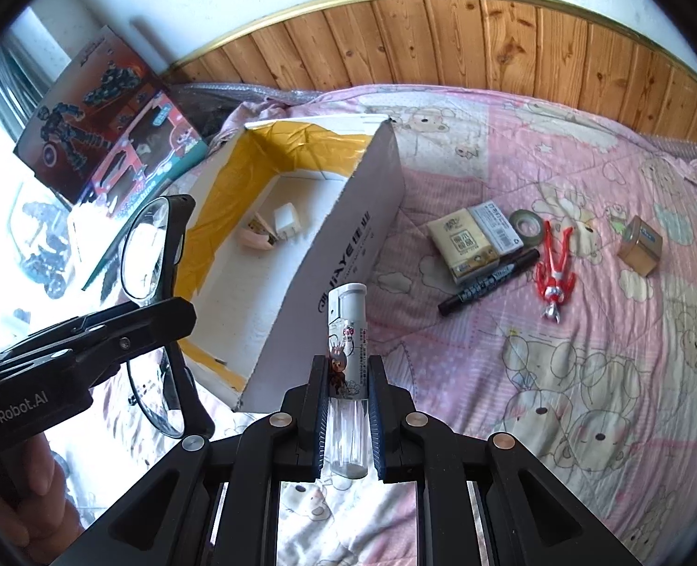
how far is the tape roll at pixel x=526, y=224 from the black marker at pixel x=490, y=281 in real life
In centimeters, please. Close to 10.1 cm.
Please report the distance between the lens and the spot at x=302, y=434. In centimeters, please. About 7.3 cm from the camera.
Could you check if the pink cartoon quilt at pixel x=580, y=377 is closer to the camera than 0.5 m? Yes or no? Yes
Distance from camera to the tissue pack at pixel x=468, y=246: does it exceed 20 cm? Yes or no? Yes
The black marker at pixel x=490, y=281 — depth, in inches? The depth is 10.7 in.
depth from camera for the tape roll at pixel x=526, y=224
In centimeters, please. Roughly 29.3 cm from the viewpoint.
